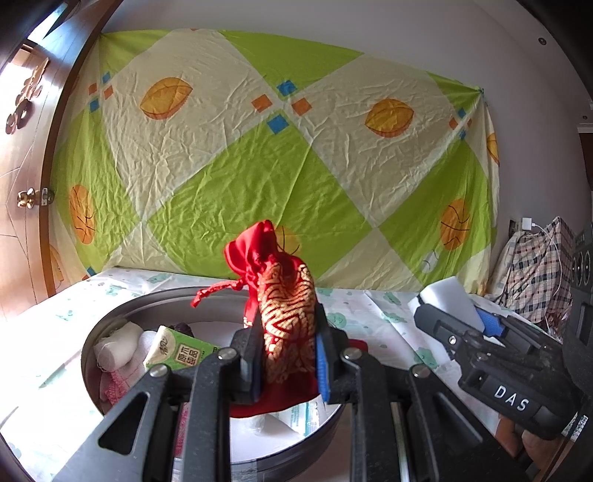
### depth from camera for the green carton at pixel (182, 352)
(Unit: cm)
17.4 cm.

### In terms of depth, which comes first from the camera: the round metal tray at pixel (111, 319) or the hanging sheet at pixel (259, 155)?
The round metal tray.

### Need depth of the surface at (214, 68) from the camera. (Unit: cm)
39.0 cm.

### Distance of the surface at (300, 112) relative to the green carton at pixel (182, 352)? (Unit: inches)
19.6 in.

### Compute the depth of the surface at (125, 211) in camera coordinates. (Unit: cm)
44.8 cm.

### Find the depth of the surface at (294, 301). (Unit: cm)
10.3 cm.

